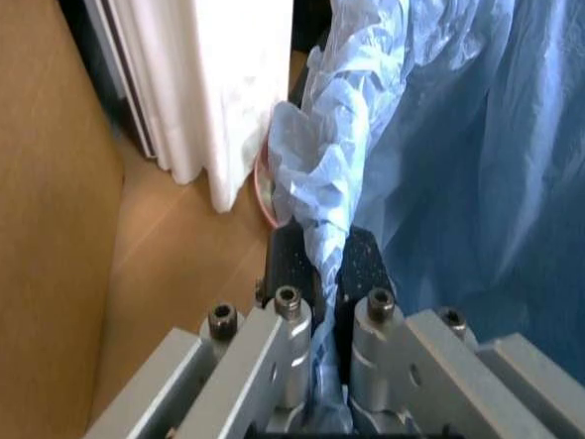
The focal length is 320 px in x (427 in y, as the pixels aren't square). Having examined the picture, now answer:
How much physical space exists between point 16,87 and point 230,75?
21.8cm

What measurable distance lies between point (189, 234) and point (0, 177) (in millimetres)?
258

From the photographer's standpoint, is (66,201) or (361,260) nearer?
(361,260)

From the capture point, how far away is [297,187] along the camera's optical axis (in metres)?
0.113

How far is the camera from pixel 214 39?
14.11 inches

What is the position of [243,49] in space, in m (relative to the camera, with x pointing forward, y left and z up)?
(0.417, 0.064, 0.167)

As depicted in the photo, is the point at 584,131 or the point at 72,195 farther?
the point at 72,195

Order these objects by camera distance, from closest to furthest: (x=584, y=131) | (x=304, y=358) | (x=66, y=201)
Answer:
(x=304, y=358) < (x=584, y=131) < (x=66, y=201)

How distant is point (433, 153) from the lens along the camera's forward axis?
0.207 metres

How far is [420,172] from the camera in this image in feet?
0.712

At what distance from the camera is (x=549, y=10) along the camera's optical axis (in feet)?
0.500

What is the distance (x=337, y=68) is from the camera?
121 mm

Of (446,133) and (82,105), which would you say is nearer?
(446,133)

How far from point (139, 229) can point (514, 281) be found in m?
0.481

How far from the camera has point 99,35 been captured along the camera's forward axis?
506 millimetres

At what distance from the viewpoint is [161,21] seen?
36.6 centimetres

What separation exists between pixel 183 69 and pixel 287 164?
1.087 feet

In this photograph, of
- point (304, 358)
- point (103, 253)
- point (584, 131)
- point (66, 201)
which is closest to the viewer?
point (304, 358)

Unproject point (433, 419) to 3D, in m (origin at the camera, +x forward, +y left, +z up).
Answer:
(0.075, -0.033, -0.035)

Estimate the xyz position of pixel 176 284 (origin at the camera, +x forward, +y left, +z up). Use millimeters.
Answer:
(471, 171, -72)

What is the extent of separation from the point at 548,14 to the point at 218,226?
0.443 metres

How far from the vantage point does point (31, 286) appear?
0.983 feet

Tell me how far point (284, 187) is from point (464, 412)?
7.3cm
